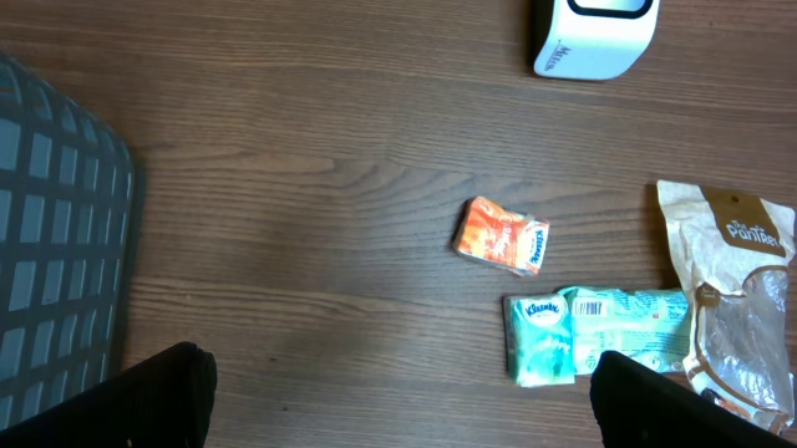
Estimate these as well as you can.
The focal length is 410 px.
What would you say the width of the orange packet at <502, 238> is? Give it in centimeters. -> A grasp on the orange packet at <502, 238> requires a jaw opening of about 4.9 centimeters.
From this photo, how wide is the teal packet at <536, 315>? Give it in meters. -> To fit around the teal packet at <536, 315>, the fingers should spread 0.055 meters.
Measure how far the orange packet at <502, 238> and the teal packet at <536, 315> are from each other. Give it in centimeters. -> From the orange packet at <502, 238> to the teal packet at <536, 315> it is 7.2 centimeters.
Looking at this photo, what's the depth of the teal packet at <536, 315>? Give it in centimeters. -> From the viewpoint of this photo, the teal packet at <536, 315> is 34.5 centimeters away.
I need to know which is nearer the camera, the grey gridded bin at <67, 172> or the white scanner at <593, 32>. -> Comparing how far the grey gridded bin at <67, 172> and the white scanner at <593, 32> are from the camera, the nearer is the grey gridded bin.
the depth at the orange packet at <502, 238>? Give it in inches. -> Measured from the camera, the orange packet at <502, 238> is 13.7 inches away.
